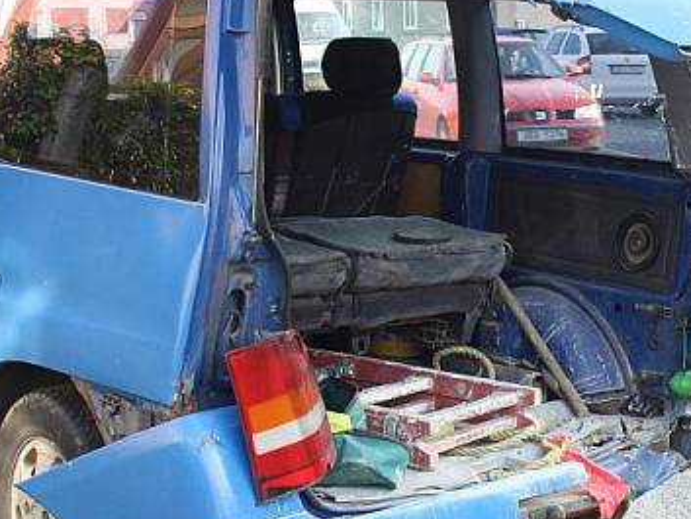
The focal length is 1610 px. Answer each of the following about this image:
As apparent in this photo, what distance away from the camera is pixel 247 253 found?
3.95 m

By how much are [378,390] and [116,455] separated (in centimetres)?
95

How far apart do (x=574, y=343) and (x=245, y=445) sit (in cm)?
176

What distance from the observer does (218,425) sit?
3.85 metres

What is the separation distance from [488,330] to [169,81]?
171 cm

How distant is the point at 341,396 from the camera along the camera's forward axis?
4542 millimetres

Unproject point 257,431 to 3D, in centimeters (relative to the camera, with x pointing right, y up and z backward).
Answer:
(-21, -40, -382)

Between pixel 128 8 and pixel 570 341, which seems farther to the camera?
pixel 570 341

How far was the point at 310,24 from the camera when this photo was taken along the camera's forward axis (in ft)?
18.2

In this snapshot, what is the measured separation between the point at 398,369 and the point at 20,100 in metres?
1.37

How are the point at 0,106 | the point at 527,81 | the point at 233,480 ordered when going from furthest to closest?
the point at 527,81
the point at 0,106
the point at 233,480

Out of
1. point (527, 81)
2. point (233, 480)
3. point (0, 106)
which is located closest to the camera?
point (233, 480)

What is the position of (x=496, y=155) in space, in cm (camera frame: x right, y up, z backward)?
(54, 37, -578)

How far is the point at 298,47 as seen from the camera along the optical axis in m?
5.54

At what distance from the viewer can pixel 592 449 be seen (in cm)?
475

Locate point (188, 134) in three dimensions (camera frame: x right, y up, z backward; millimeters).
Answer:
(-386, 310, -4017)

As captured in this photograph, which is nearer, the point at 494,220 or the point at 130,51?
the point at 130,51

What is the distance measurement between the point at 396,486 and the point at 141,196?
3.18 ft

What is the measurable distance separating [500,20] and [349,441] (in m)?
2.13

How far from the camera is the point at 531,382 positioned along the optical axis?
5.10 meters

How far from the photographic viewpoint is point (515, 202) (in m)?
5.67

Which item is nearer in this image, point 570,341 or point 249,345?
point 249,345

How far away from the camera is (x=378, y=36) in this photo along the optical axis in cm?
551
